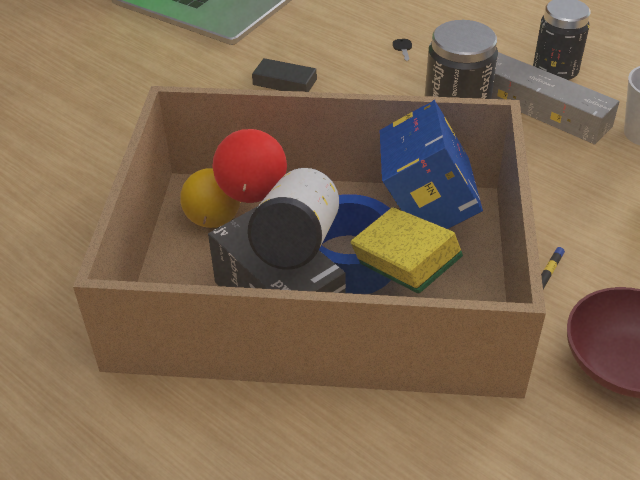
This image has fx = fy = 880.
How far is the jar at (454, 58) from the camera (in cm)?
103.5
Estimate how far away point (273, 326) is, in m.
0.769
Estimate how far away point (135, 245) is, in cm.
90.4
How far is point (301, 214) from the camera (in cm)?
75.5
